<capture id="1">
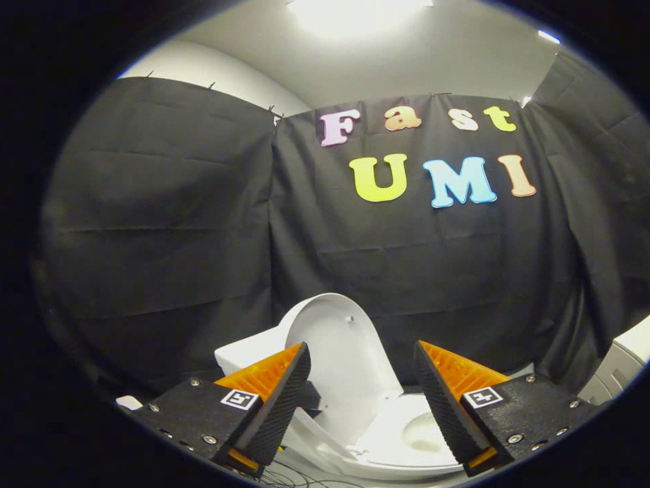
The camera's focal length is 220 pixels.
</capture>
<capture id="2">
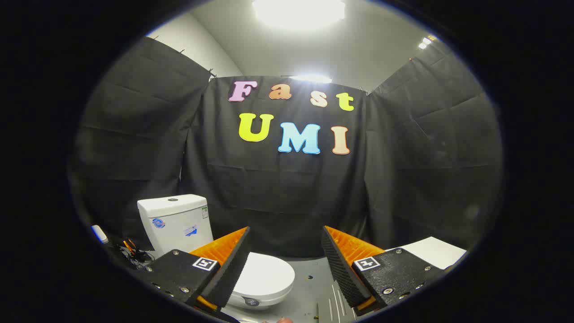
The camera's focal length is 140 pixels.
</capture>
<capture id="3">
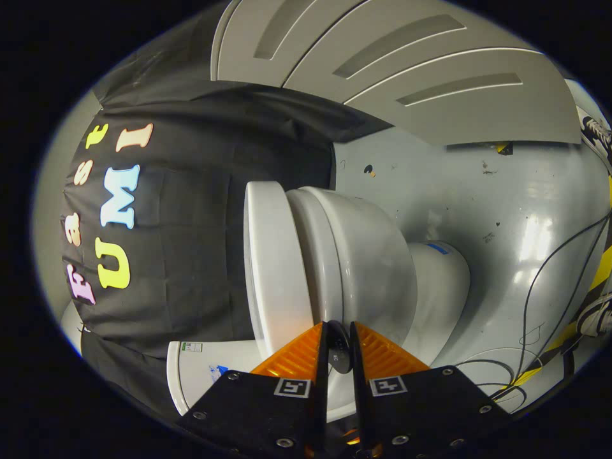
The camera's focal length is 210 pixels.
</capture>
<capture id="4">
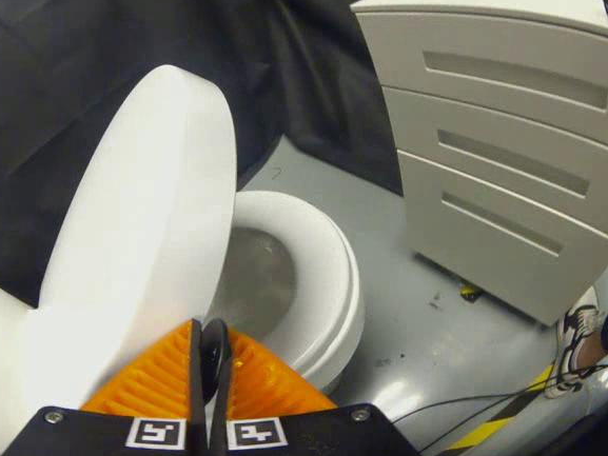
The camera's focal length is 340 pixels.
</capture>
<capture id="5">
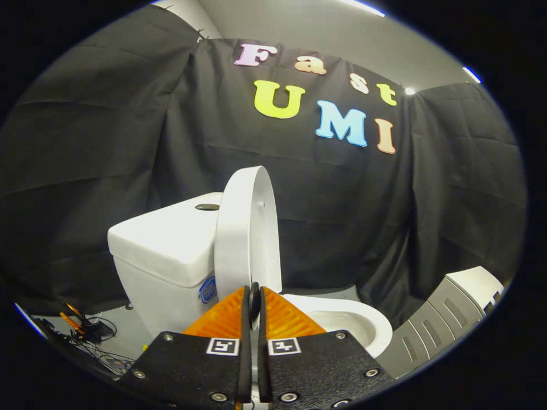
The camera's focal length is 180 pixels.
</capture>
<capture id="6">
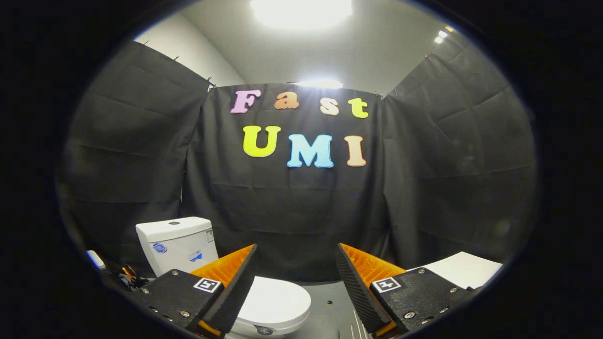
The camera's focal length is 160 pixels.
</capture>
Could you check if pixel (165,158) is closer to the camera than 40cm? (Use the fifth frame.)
nope
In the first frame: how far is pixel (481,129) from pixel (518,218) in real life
Straight line: 68.7cm.
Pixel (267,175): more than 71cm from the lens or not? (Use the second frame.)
yep
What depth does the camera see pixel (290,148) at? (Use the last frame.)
Somewhere near 129.0cm.
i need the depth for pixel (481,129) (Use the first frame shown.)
Around 89.3cm.
